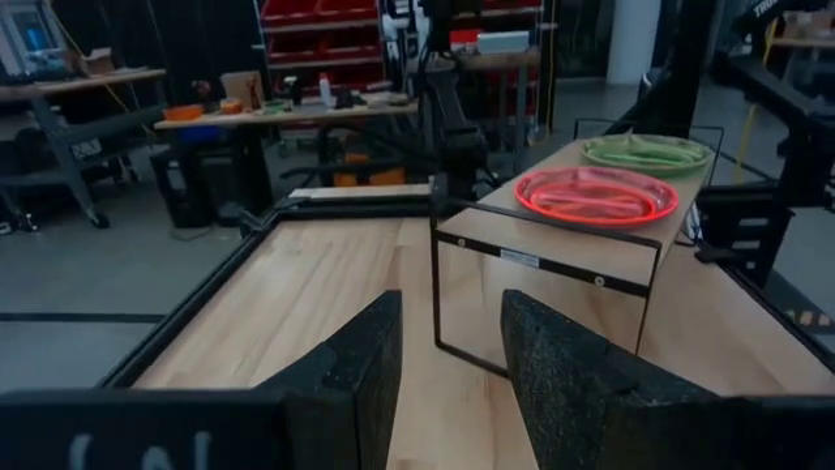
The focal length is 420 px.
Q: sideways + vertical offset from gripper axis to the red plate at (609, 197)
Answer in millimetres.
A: 186 right, 54 down
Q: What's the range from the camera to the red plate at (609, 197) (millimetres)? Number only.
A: 440
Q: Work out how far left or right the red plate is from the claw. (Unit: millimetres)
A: 186 right
